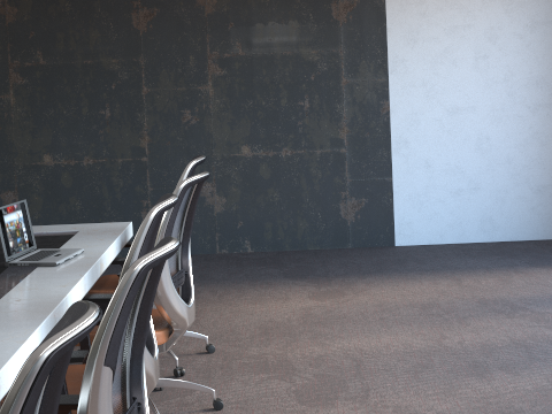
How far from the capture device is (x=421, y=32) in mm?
9086

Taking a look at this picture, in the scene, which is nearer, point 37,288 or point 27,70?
point 37,288

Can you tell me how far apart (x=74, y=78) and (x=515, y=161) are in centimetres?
405

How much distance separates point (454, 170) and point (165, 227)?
514cm

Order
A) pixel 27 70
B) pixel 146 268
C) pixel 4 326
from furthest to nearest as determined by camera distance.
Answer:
pixel 27 70 → pixel 4 326 → pixel 146 268

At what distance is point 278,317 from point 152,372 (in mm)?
2982

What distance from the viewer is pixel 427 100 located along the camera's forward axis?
917 centimetres

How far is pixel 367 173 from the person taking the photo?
925 centimetres

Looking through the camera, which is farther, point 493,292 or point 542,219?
point 542,219

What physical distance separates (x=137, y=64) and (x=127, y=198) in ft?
3.98

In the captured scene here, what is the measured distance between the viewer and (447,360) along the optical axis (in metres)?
5.70

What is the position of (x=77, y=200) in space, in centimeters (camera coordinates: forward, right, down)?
(924, -180, -6)

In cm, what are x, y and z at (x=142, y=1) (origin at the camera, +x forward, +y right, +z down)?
(902, -120, -184)

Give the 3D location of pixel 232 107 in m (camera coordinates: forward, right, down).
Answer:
(9.15, -0.39, -0.90)

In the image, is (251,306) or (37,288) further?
(251,306)

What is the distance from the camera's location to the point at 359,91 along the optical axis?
9144 mm

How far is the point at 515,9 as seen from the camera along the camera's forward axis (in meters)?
9.07

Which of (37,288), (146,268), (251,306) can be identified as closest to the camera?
(146,268)

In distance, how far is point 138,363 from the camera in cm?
306

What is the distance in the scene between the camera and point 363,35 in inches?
358

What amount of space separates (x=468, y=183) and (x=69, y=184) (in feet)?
11.8

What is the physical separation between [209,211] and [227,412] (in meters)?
4.39

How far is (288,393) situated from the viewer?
17.2 ft
